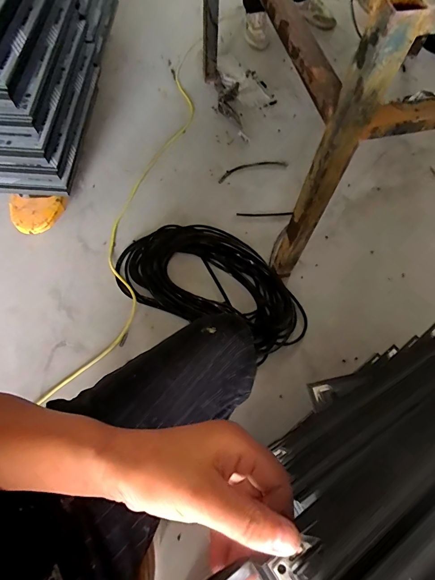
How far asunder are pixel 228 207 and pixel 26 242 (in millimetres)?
658

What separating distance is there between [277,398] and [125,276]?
0.567 m

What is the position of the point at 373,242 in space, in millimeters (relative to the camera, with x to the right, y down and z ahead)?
(525, -160, 1154)

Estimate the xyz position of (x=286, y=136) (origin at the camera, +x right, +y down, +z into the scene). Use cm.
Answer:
(26.6, -59.5, 132.6)

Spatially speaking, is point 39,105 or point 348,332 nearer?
point 39,105

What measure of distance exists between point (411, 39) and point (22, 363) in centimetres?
106.4

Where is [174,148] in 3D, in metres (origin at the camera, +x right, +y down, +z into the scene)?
(-0.155, -0.513, 1.241)

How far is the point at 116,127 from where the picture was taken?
1.325m

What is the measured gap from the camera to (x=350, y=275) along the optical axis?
1.100 m

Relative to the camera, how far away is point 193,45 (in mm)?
1459

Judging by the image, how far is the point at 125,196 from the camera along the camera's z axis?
1.165m

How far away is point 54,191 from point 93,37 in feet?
1.735

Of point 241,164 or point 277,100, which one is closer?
point 241,164

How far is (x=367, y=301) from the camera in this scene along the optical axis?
41.76 inches

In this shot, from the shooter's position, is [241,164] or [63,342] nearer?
[63,342]

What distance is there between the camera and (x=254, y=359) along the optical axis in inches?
21.94

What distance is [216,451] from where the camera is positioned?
218 mm

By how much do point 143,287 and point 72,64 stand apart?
66.4 centimetres

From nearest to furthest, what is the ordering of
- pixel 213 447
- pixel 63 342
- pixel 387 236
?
pixel 213 447
pixel 63 342
pixel 387 236

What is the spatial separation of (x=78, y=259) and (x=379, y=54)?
2.927 feet

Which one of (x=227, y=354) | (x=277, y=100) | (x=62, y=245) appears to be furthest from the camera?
(x=277, y=100)

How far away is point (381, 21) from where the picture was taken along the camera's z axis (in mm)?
421

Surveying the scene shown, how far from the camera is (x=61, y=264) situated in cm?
103.0
